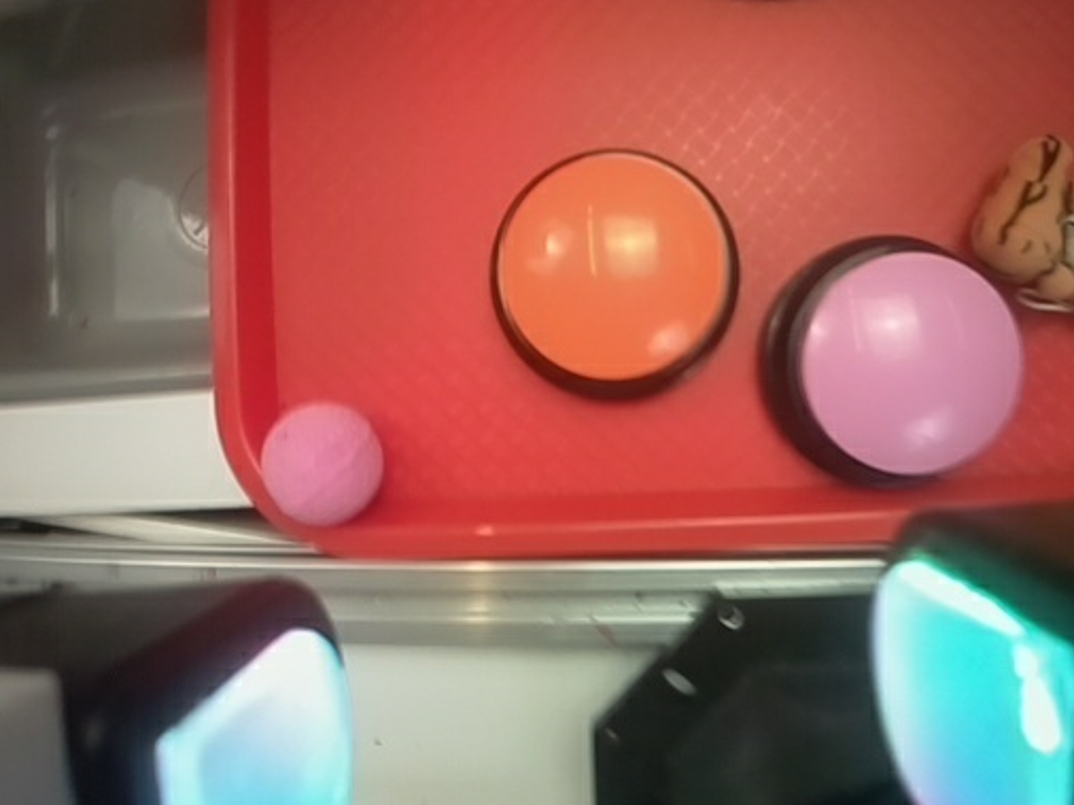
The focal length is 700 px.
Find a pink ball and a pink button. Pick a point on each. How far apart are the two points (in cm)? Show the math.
Pink ball: pixel (323, 466), depth ≈ 23.6 cm
Pink button: pixel (909, 360), depth ≈ 22.4 cm
Offset in the image plane ≈ 19.7 cm
Depth offset = 23.6 - 22.4 = 1.2 cm
Straight-line distance = √(offset in the image plane² + depth offset²) = √(19.7² + 1.2²) = 19.7 cm
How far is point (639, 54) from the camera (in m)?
0.266
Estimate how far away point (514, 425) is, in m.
0.264
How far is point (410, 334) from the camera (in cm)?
26.6
